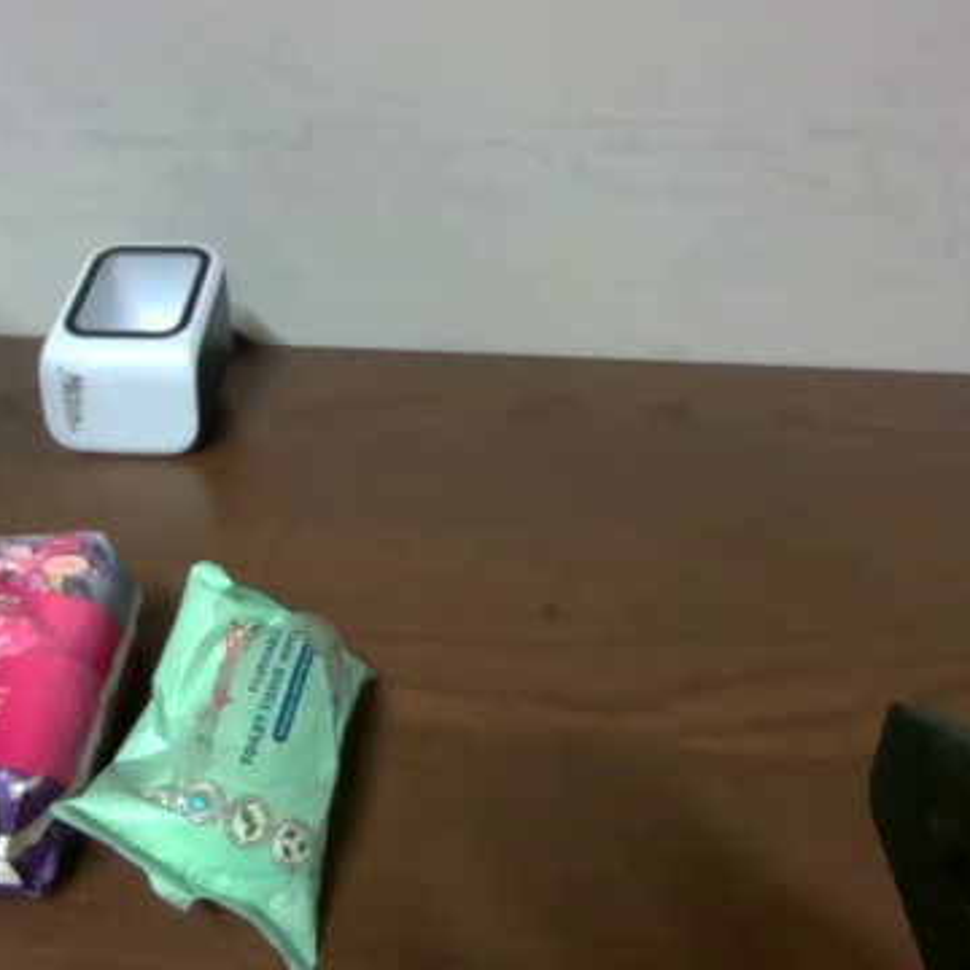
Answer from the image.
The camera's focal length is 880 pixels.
Input: After flipping this image so top swaps with bottom, is the white box-shaped barcode scanner on the left or right?
Output: Left
Input: Once the picture is rotated 180 degrees, which would have the larger top-origin y pixel value, the white box-shaped barcode scanner or the packet at pixel <208, 798>?
Output: The white box-shaped barcode scanner
Input: If the white box-shaped barcode scanner must leave the photo by the nearest side, which way does it travel, left or right?
Output: Left
Input: Within the frame, could more equal-width items be lined up side by side to the left of the packet at pixel <208, 798> than to its right?
Output: No
